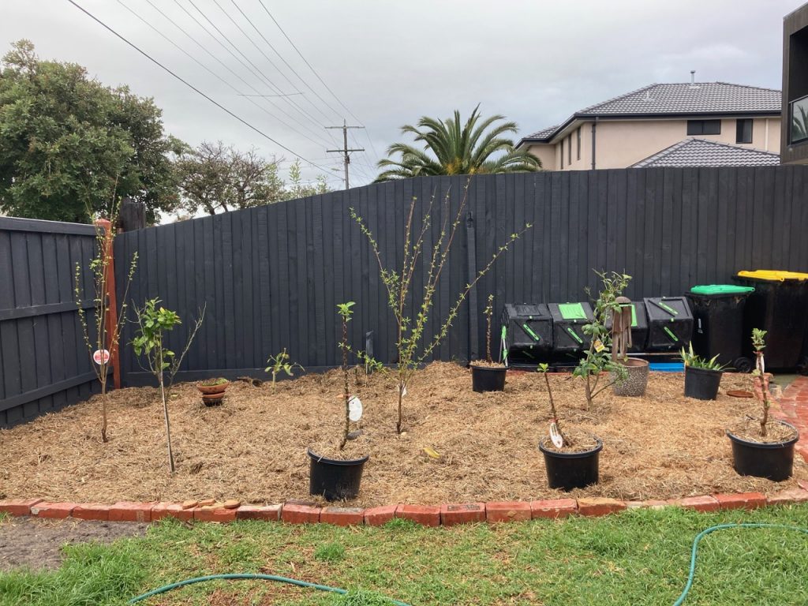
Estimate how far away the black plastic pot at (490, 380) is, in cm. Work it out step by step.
Endpoints: (471, 378), (505, 378)
Physical size ≈ 33.4 cm
Apparent size = 505 − 471 = 34 px
Focal length ≈ 590 px
Depth = focal length × physical size / apparent size = 590 × 33.4 / 34 = 579.6 cm
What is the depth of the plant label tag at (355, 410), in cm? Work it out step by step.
Endpoints: (355, 396), (355, 422)
Physical size ≈ 17.6 cm
Apparent size = 422 − 396 = 26 px
Depth = focal length × physical size / apparent size = 590 × 17.6 / 26 = 399.4 cm
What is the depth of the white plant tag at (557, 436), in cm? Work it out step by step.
Endpoints: (550, 423), (561, 448)
Physical size ≈ 16.5 cm
Apparent size = √((561 − 550)² + (448 − 423)²) = 27 px
Depth = focal length × physical size / apparent size = 590 × 16.5 / 27 = 360.6 cm
